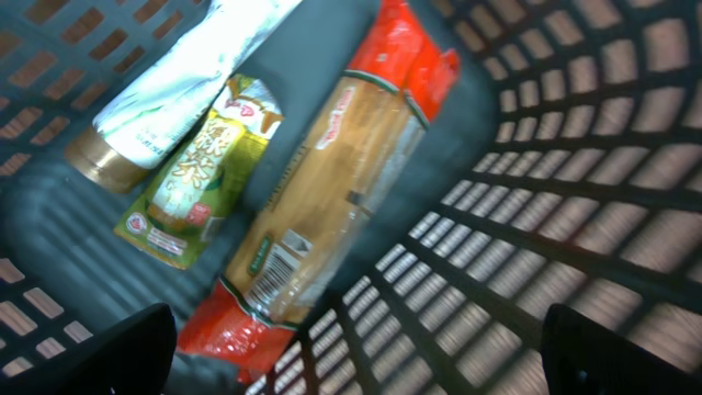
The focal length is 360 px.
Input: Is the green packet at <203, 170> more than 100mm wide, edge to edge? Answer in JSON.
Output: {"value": false}
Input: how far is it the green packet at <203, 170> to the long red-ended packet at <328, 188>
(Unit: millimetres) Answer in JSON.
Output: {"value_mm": 83}
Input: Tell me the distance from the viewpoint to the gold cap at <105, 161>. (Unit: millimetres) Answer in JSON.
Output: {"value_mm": 226}
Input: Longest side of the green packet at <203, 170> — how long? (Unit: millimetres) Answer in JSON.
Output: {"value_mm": 136}
